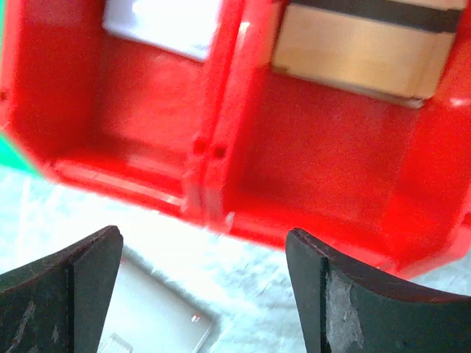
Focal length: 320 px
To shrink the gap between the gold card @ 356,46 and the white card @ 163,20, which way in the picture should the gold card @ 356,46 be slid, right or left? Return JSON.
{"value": "left"}
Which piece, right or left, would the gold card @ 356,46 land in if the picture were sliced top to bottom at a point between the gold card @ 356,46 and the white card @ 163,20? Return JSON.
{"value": "right"}
